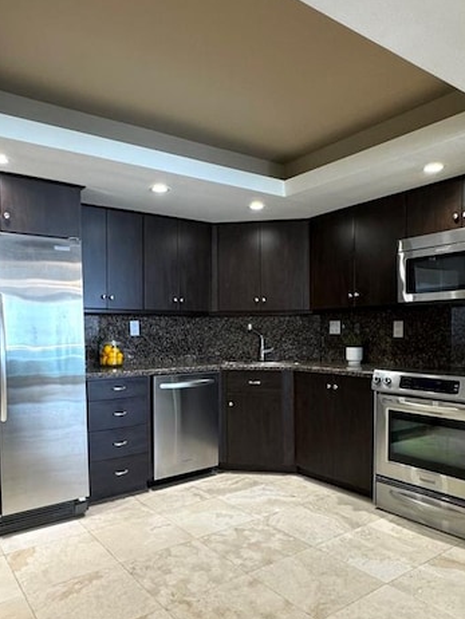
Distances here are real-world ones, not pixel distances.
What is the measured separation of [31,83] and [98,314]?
73.0 inches

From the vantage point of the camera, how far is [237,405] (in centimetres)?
398

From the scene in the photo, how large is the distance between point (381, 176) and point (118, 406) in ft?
7.90

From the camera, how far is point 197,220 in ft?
14.1

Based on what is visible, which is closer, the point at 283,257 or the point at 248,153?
the point at 248,153

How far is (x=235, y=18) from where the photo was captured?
2026 millimetres

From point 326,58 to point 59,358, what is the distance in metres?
2.29

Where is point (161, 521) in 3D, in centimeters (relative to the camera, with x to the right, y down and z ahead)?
(-47, 140, 294)

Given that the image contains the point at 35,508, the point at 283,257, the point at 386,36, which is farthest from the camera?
the point at 283,257

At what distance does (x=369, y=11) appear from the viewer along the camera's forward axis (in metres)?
1.55

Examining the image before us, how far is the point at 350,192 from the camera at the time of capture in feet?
11.6

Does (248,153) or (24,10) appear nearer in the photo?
(24,10)

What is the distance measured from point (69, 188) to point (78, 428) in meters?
1.61

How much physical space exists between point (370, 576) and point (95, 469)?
1.95 meters

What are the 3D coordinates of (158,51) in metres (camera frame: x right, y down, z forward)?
(-0.35, -1.18, 2.27)

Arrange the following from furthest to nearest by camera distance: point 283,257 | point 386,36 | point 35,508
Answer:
1. point 283,257
2. point 35,508
3. point 386,36

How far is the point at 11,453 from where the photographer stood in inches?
111

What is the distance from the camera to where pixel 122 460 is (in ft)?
11.1

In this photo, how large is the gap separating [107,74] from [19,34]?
46 centimetres

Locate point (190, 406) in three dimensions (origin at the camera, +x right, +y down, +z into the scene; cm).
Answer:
(-35, 82, 378)

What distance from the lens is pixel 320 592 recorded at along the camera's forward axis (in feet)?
6.95

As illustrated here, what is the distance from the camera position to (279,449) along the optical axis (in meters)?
3.91
